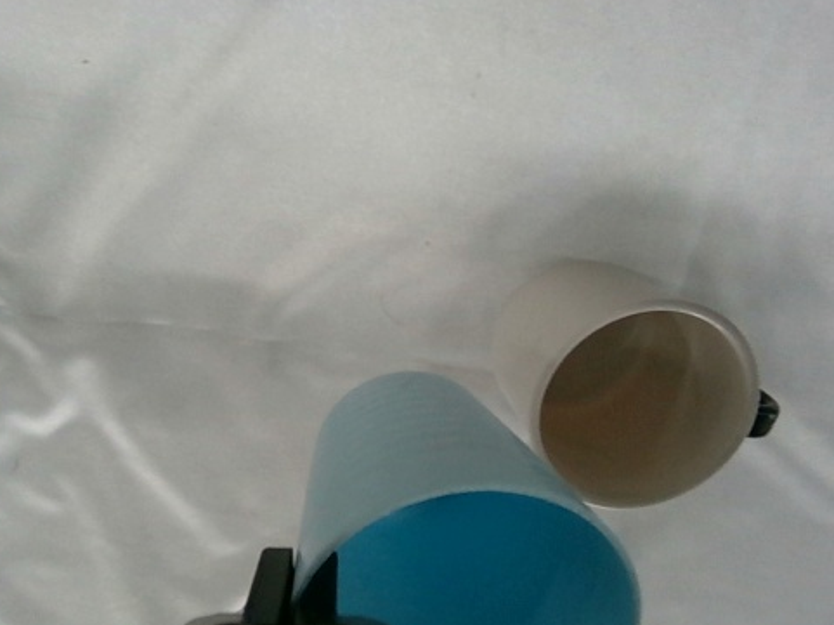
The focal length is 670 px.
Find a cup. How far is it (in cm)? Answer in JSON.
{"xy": [630, 384], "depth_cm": 34.4}
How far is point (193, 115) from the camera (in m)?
0.305
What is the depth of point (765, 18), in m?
0.298
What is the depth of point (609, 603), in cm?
15.8
